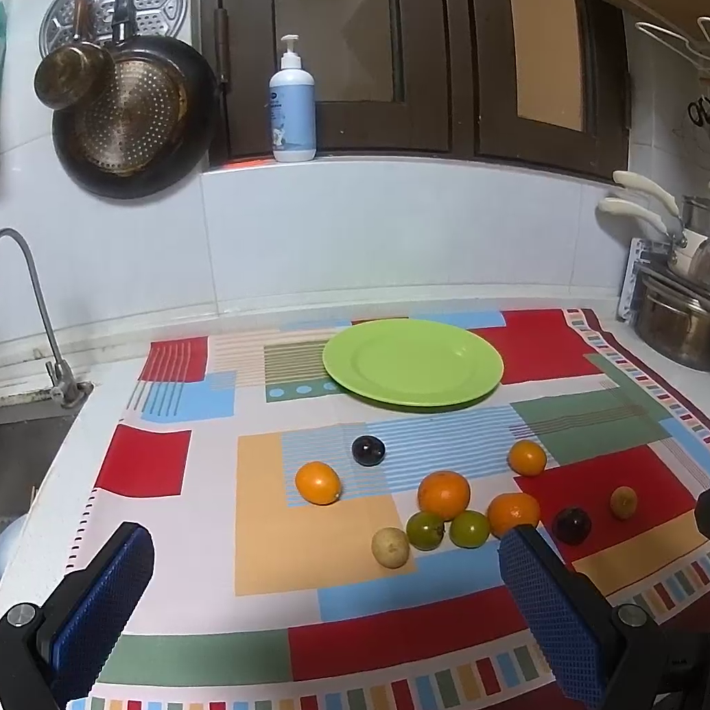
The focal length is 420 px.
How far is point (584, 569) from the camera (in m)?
0.256
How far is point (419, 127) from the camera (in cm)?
52.4
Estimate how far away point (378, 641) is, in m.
0.231
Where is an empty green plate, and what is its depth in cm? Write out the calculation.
Pixel: (412, 362)
Edge pixels: (321, 355), (503, 373)
Size in the image = √((503 - 321)² + (373 - 355)²) = 183 px
Real size ≈ 21.8 cm
Depth = focal length × real size / size in the image = 420 × 21.8 / 183 = 50.0 cm
